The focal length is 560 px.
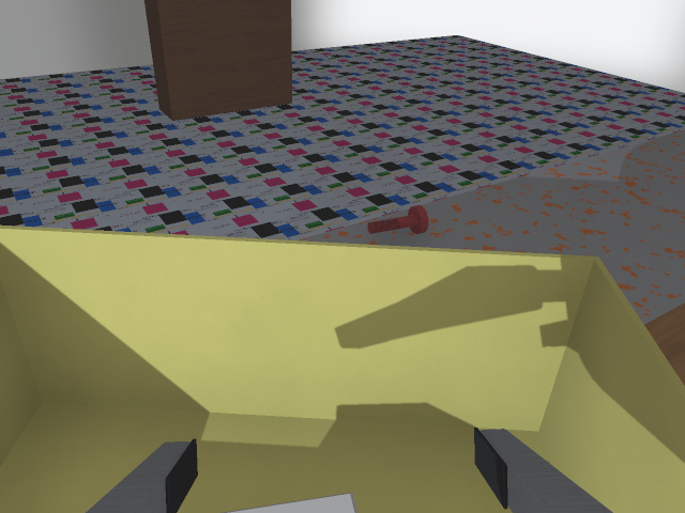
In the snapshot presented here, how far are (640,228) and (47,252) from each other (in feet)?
1.242

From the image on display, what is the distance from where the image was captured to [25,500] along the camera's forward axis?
0.198 meters

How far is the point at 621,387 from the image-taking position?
0.166 meters

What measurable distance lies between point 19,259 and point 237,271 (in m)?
0.078

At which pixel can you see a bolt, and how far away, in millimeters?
(411, 221), 372 millimeters

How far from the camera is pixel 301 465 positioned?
0.706ft

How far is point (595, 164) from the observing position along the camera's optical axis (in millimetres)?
503

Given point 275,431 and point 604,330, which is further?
point 275,431

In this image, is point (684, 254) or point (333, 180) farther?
point (333, 180)

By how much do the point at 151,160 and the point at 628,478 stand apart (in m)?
2.812

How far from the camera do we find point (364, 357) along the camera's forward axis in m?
0.216

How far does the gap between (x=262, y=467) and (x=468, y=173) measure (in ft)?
8.674

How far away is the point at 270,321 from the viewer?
0.685 feet

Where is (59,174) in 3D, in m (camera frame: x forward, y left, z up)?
(2.549, 1.297, 0.375)

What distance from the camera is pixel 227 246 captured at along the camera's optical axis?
0.192 metres

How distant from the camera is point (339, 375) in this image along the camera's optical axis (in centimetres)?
22.2

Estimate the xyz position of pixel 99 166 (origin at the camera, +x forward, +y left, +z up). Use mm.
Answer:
(2647, 1159, 430)

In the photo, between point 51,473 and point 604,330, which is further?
point 51,473
